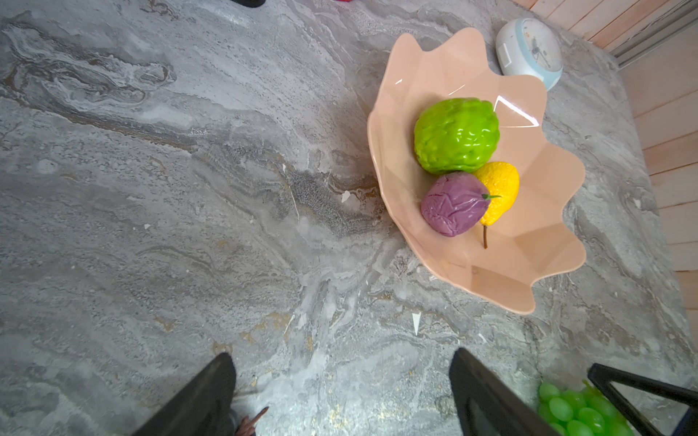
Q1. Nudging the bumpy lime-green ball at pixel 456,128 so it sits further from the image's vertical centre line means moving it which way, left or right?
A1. right

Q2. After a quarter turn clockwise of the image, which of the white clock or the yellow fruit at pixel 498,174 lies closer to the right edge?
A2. the white clock

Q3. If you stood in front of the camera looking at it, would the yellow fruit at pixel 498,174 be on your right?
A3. no

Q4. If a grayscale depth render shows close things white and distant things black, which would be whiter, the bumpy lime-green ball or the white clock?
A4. the bumpy lime-green ball

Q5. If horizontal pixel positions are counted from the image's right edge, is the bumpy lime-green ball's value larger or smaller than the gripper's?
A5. smaller

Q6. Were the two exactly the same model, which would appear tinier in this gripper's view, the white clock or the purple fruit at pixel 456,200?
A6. the white clock

